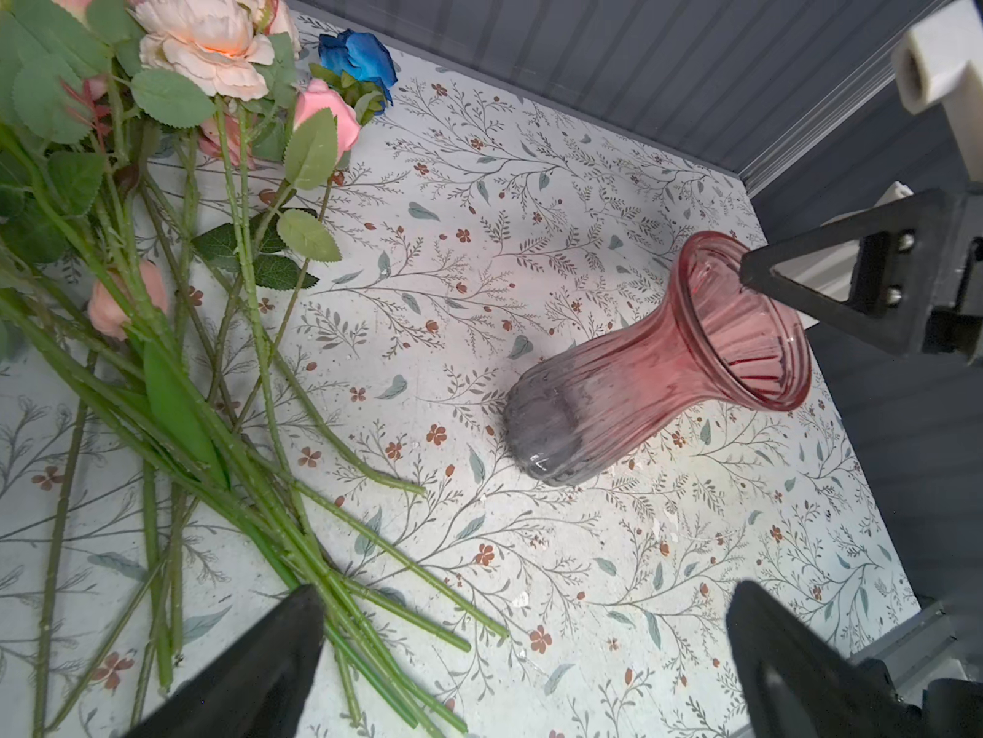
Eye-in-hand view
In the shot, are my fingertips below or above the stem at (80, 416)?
In the shot, the fingertips are below the stem at (80, 416).
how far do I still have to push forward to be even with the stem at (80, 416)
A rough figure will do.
14 cm more.
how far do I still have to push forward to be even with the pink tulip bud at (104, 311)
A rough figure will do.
16 cm more.
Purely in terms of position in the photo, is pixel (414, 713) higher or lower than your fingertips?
In the photo, pixel (414, 713) appears lower than the fingertips.
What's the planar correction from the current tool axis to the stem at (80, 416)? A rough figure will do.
It's 25 cm left and 4 cm down in the gripper's frame.
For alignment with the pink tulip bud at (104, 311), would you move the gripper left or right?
Left.
